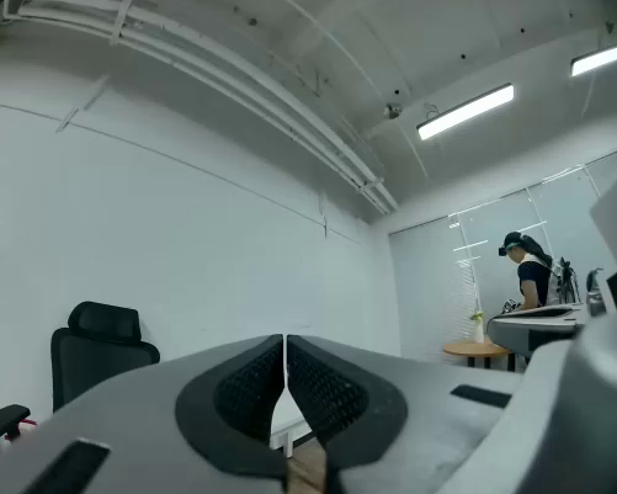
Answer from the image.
[request] From where this photo was taken, how far away is the point at (x=443, y=269)? (Unit: m)
[reply] 2.39
[request] Is the gap between the camera and the point at (x=292, y=170) smaller than 5 m? Yes or no?
[reply] yes
[request] Less than 1 m from the camera: is that where the point at (x=381, y=154) is? Yes or no?
[reply] no
[request] For the point at (x=399, y=323) and the point at (x=182, y=176), which is farther from the camera?
[reply] point at (x=399, y=323)
[request] How far from the camera would you say the point at (x=196, y=205) is? (Unit: m)
[reply] 1.10
